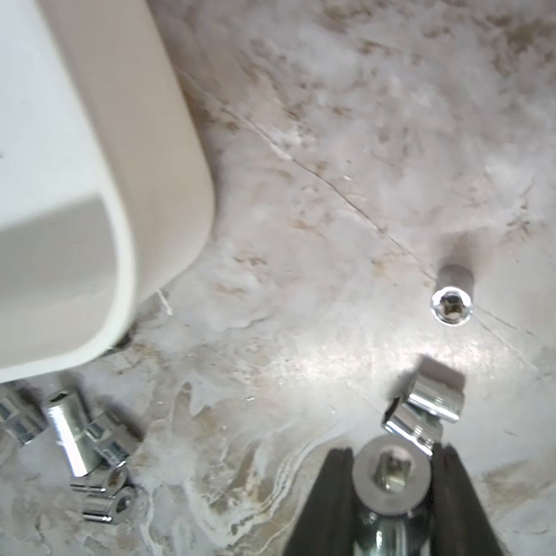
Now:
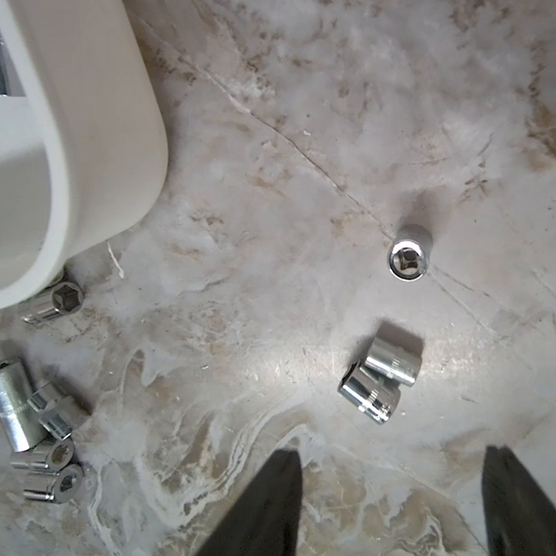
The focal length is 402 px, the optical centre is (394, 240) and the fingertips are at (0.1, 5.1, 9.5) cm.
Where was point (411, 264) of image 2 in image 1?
[455, 308]
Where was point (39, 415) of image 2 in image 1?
[95, 444]
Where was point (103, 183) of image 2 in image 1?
[162, 243]
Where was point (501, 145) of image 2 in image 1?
[544, 187]
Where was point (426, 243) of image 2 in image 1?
[468, 283]
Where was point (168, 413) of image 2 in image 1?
[215, 441]
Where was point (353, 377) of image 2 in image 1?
[397, 414]
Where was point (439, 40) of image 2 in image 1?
[480, 86]
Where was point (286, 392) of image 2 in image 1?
[329, 423]
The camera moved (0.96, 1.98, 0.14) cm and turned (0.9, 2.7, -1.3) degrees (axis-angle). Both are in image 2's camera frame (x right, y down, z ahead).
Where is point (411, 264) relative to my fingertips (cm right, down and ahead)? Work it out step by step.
Same point in image 1: (455, 308)
Lens distortion: small
Without the rotation = (455, 308) rotated by (-0.9, -2.7, 1.3) degrees = (434, 315)
Parallax in y = 315 - 264 = 51 px
Pixels from centre = 315 - 240 = 75 px
Depth = (focal length * move down - pixels from centre * move ahead) / parallax = (402 * 1.98 - 75 * 0.14) / 51 = (795.96 - 10.5) / 51 = 785.46 / 51 = 15.4 cm
Right of the camera = (x - centre x) * depth / focal length = (411 - 394) * 15.4 / 402 = 0.7 cm
Down from the camera = (y - centre y) * depth / focal length = (264 - 240) * 15.4 / 402 = 0.9 cm
From the fingertips = (right, down, depth) - fingertips = (0.7, 0.9, 15.4) - (0.1, 5.1, 9.5) = (0.6, -4.2, 5.9) cm
Between the fingers? no
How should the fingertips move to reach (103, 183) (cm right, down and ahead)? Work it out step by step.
Same point in image 1: (162, 243)
Lens distortion: small
Without the rotation = (162, 243) rotated by (-0.9, -2.7, 1.3) degrees = (136, 244)
Parallax in y = 244 - 183 = 61 px
Pixels from centre = 244 - 240 = 4 px
Depth = (focal length * move down - pixels from centre * move ahead) / parallax = (402 * 1.98 - 4 * 0.14) / 61 = (795.96 - 0.56) / 61 = 795.4 / 61 = 13.0 cm
Right of the camera = (x - centre x) * depth / focal length = (103 - 394) * 13.0 / 402 = -9.4 cm
Down from the camera = (y - centre y) * depth / focal length = (183 - 240) * 13.0 / 402 = -1.8 cm
From the fingertips = (right, down, depth) - fingertips = (-9.4, -1.8, 13.0) - (0.1, 5.1, 9.5) = (-9.5, -6.9, 3.5) cm
Between the fingers? no
